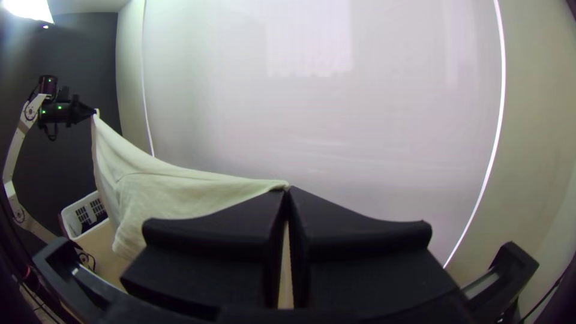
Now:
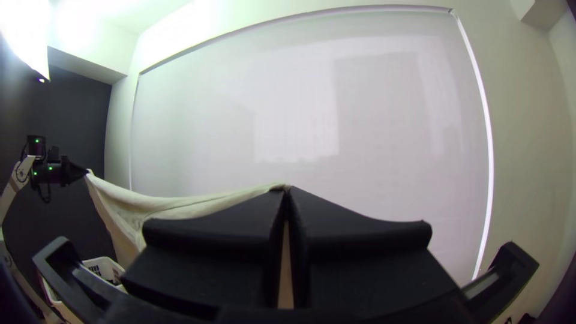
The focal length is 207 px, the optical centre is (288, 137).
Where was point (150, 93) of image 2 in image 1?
[161, 8]
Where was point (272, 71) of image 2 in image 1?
out of view
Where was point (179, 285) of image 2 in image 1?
on the gripper
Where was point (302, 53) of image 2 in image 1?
out of view
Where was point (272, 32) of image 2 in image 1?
out of view
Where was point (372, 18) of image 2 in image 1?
out of view
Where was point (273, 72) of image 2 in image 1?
out of view
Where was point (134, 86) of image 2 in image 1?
[143, 6]
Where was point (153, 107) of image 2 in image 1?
[165, 20]
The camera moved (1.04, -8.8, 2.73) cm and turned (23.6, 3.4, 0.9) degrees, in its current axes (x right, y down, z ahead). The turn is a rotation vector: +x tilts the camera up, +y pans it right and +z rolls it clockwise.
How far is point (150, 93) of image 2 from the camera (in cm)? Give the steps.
In image 1: (161, 8)
Lens distortion: too large to triangulate
Depth by eye ≈ 103.6 cm
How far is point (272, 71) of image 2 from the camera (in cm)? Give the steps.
In image 1: out of view, so can't triangulate
Depth by eye ≈ 78.9 cm
